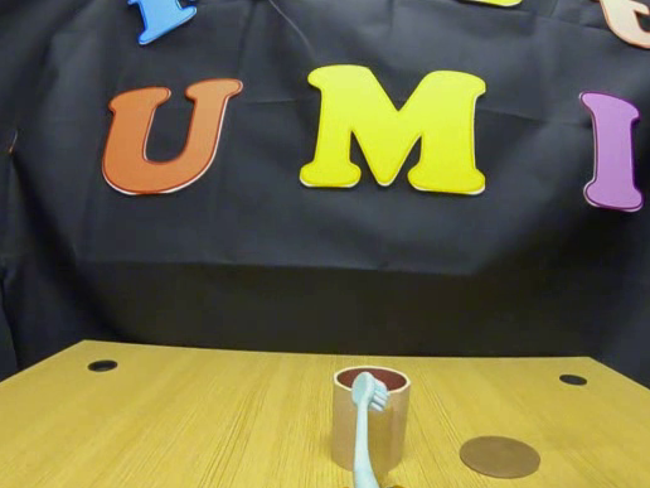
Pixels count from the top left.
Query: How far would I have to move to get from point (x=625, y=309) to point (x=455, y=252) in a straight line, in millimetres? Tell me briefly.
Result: About 379 mm, straight-line.
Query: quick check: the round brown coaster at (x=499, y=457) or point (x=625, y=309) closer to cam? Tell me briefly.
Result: The round brown coaster at (x=499, y=457), it seems.
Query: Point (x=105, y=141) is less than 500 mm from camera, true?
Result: No
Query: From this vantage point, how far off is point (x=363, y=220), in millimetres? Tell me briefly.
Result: Maybe 662 mm.
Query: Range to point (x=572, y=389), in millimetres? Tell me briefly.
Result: Depth: 479 mm.
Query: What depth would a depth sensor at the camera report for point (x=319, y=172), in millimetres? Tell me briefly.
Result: Approximately 675 mm.
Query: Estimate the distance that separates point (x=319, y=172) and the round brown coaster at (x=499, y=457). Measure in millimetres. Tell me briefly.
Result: About 548 mm, straight-line.
